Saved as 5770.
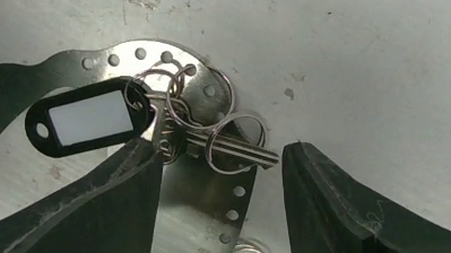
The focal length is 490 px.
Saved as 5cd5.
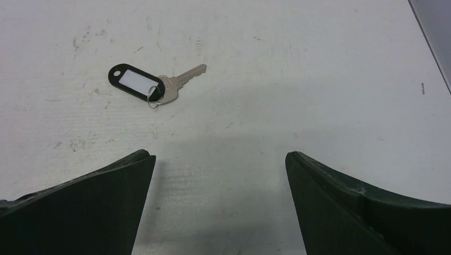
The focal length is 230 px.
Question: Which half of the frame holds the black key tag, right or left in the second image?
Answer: left

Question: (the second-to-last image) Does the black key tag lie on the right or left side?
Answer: left

